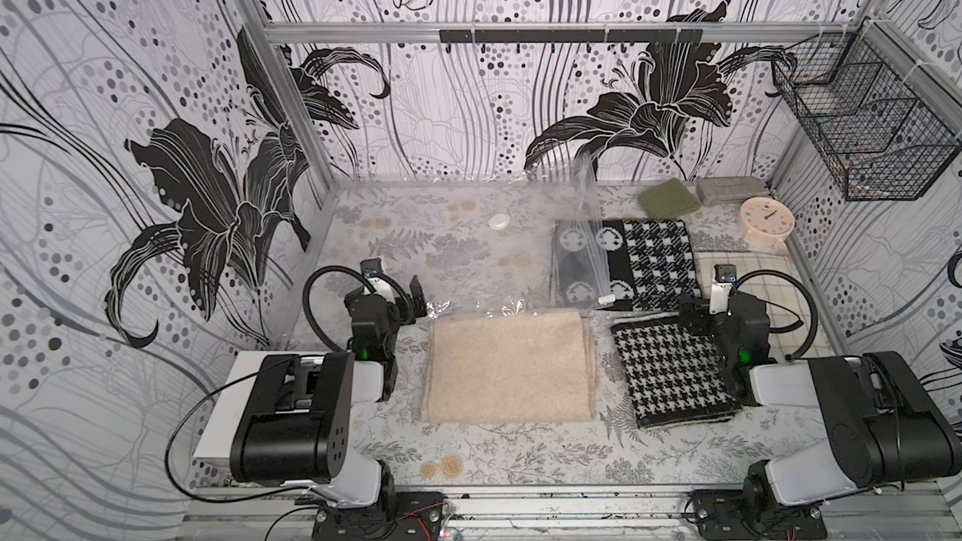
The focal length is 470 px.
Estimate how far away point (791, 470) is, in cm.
61.0
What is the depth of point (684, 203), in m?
1.131
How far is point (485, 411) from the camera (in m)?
0.827
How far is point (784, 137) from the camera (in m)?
1.170
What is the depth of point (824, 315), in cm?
102.4
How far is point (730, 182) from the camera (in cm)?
120.3
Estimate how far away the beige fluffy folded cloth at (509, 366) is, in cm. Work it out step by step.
Edges: (422, 366), (596, 366)
Real size ≈ 33.0 cm
Size in the image = 596 - 422 = 174 px
Depth = focal length × real size / size in the image = 470 × 33.0 / 174 = 89.1 cm
